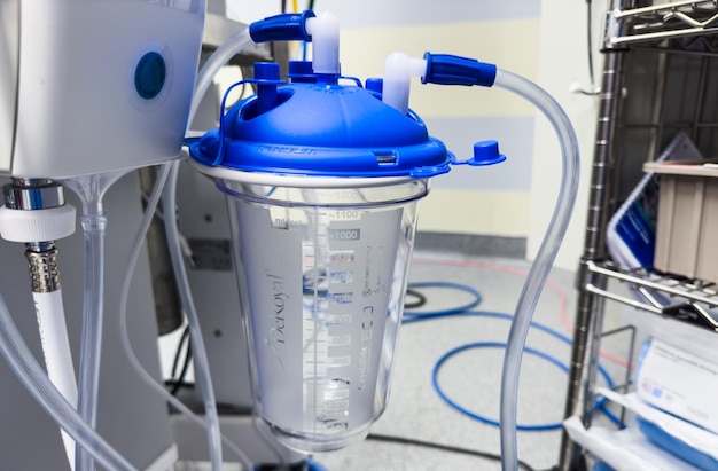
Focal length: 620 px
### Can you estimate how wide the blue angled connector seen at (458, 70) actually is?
0.015 meters

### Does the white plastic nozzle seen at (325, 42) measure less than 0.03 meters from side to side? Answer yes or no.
yes

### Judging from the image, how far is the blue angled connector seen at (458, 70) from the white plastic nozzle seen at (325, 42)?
0.073 meters

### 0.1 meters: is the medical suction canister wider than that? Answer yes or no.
yes

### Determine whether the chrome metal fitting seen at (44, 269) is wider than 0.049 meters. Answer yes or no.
no

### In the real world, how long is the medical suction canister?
0.244 meters

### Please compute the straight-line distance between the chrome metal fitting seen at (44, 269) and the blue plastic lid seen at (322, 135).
0.158 meters

